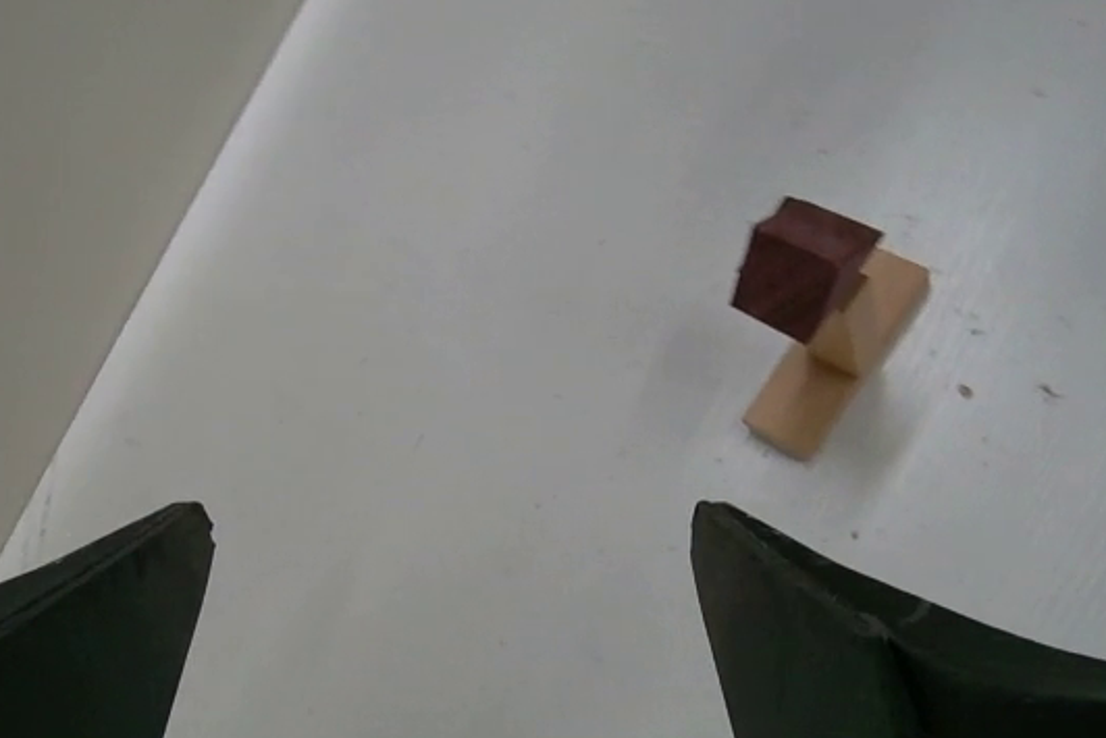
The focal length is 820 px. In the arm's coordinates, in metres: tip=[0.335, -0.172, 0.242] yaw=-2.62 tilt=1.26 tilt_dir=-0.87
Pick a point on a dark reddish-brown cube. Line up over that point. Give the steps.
Dark reddish-brown cube: pixel (799, 273)
Going straight down, the gripper lands at: (728, 623)
Offset right in the picture ≈ 0.058 m
Offset up in the picture ≈ 0.088 m
Picture right, in the arm's axes = (cos(yaw), sin(yaw)) = (cos(-2.62), sin(-2.62)) = (-0.867, -0.498)
Picture up, in the arm's axes = (-sin(yaw), cos(yaw)) = (0.498, -0.867)
Move = offset right × picture right + offset up × picture up = 0.058 × (-0.867, -0.498) + 0.088 × (0.498, -0.867) = (-0.006, -0.105) m
New position = tip + move = (0.335, -0.172) + (-0.006, -0.105) = (0.329, -0.277) m
Distance to move = √((-0.006)² + (-0.105)²) = 0.105 m
Lined up before moving (within 0.02 m)? 0.105 ≥ 0.02, so no
